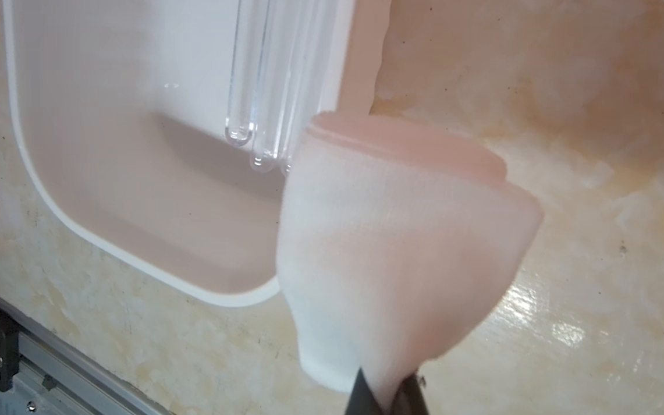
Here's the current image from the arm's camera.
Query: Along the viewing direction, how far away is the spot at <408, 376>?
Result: Its depth is about 90 mm.
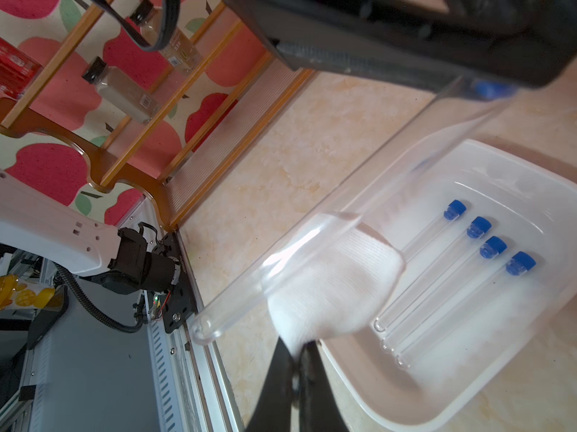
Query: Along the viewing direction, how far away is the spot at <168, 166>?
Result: Its depth is about 644 mm.
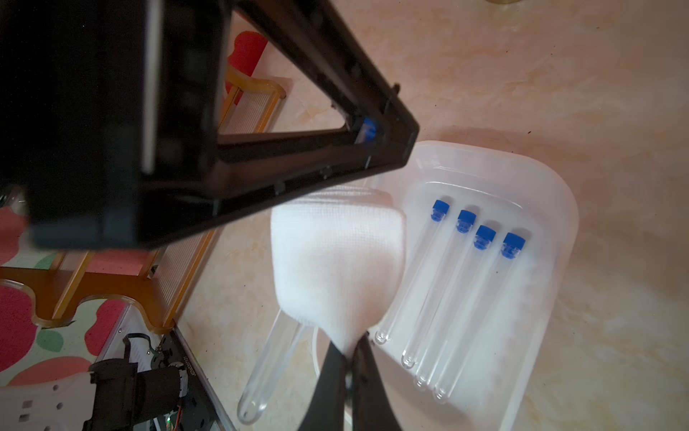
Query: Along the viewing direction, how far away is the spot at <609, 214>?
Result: Its depth is about 203 mm.
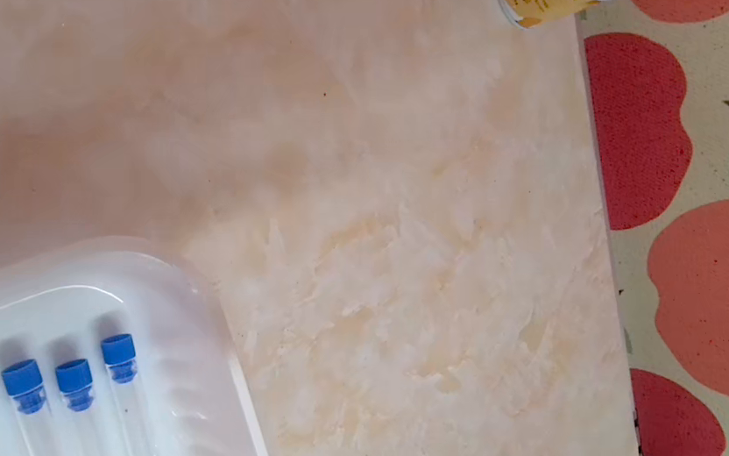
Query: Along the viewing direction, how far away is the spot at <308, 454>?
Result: Its depth is about 353 mm.
